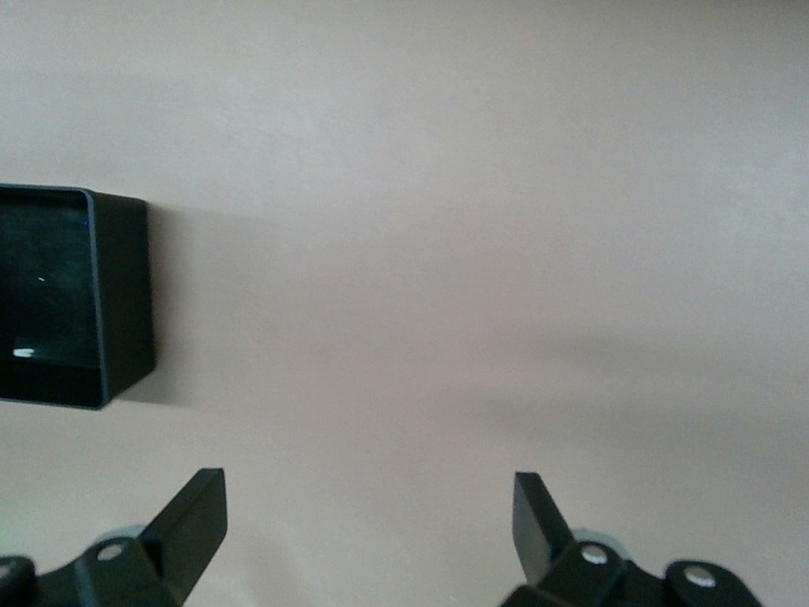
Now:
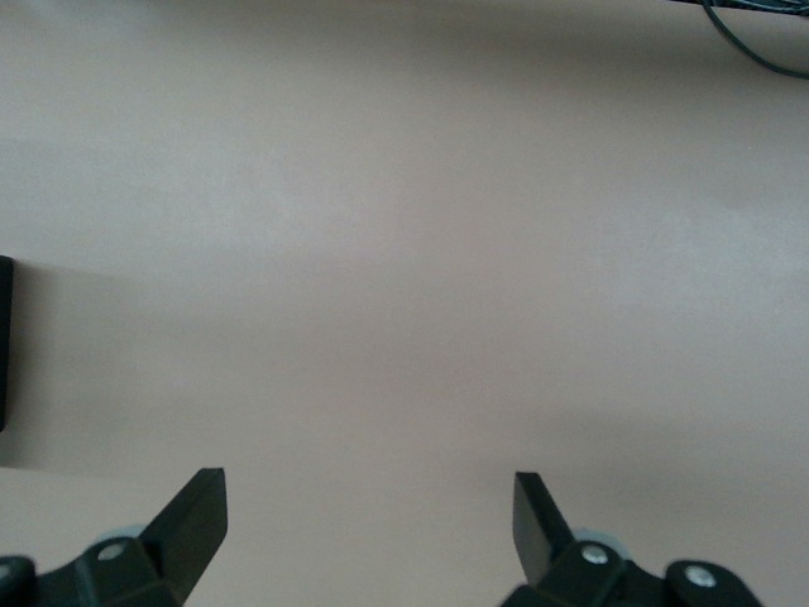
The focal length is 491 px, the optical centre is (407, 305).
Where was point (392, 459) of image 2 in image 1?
[536, 406]
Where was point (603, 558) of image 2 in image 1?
on the gripper
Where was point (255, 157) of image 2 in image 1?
[395, 85]
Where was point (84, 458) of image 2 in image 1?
[229, 398]
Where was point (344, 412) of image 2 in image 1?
[488, 358]
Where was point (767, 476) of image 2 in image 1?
out of view
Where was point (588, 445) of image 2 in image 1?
[750, 397]
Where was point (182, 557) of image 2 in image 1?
on the gripper
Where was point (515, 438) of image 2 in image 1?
[669, 387]
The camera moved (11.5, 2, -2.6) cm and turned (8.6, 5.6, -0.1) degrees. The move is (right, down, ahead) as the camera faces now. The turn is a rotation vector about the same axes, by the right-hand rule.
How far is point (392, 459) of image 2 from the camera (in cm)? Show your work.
In image 1: (536, 406)
Lens distortion: small
Corrected for the turn = (536, 406) rotated by (-8.6, -5.6, 0.1) degrees = (490, 483)
Shift in x = 490 − 392 = 98 px
Pixels from centre = 490 − 407 = 83 px
Depth = (focal length × move right − pixels from centre × move ahead) ÷ shift = (491 × 11.5 − 83 × (-2.6)) ÷ 98 = (5646.5 − (-215.8)) ÷ 98 = 5862.3 ÷ 98 = 59.8 cm
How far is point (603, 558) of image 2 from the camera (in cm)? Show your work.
In image 1: it moves with the camera, so can't triangulate
Estimated depth ≈ 10.2 cm
